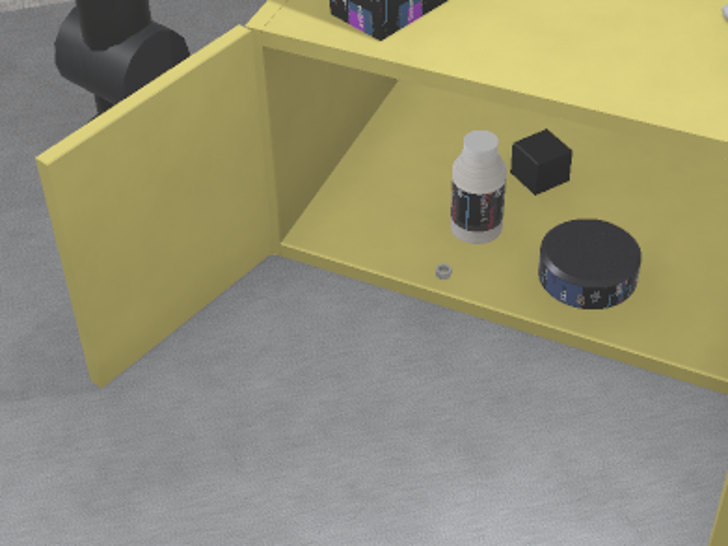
[request] Checking: how far is pixel (442, 487) from my camera right now?
Options: 46.7 centimeters | 483.3 centimeters | 101.7 centimeters | 221.8 centimeters
[reply] 101.7 centimeters
[request] Checking: how far is the bottle at (477, 189) from my camera right now?
Options: 114.2 centimeters | 318.3 centimeters | 190.6 centimeters | 531.5 centimeters
[reply] 114.2 centimeters
[request] Checking: how far is pixel (723, 511) from my camera right now?
Options: 84.0 centimeters | 15.6 centimeters | 27.3 centimeters | 47.9 centimeters
[reply] 84.0 centimeters
[request] Checking: how far is pixel (660, 224) from my camera right now?
Options: 224.8 centimeters | 120.2 centimeters
[reply] 120.2 centimeters
[request] Checking: how far is the block at (540, 161) from my camera right now?
Options: 257.9 centimeters | 120.8 centimeters
[reply] 120.8 centimeters
[request] Checking: how far is the can at (589, 263) from my camera right now?
Options: 39.2 centimeters | 78.8 centimeters | 55.6 centimeters | 111.7 centimeters
[reply] 111.7 centimeters
[request] What is the Euclidean distance between the block at (540, 161) and the can at (589, 263)?
Options: 13.4 centimeters | 7.6 centimeters
[reply] 13.4 centimeters
